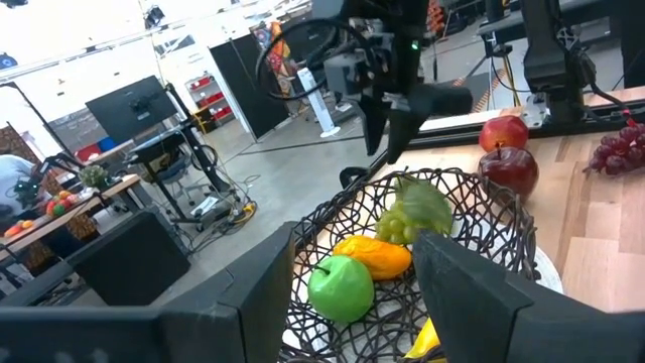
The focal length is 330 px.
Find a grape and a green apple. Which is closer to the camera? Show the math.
Grape: pixel (628, 134), depth ≈ 45.1 cm
Green apple: pixel (341, 285), depth ≈ 38.1 cm
Comparison: 38.1 < 45.1
Closer: green apple
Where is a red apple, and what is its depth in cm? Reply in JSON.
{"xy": [505, 130], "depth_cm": 56.9}
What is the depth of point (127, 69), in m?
4.56
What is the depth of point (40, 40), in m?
3.95
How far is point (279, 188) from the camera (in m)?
3.45
